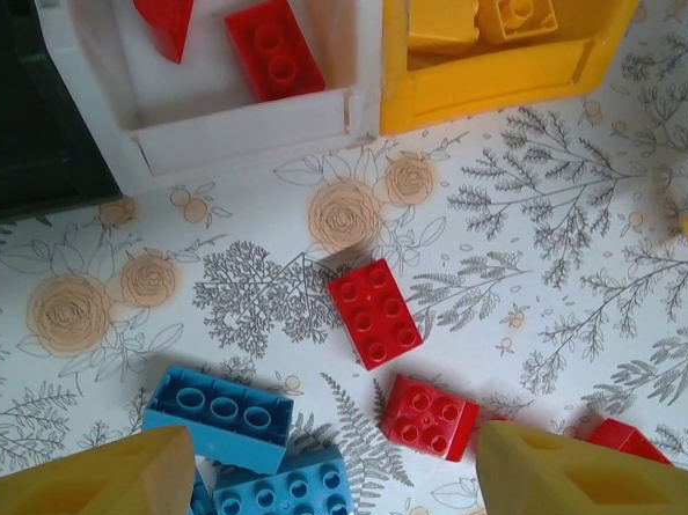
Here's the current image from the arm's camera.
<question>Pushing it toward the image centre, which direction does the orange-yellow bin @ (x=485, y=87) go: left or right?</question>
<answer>Left</answer>
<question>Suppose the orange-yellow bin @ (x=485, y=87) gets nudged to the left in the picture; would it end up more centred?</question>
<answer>Yes</answer>
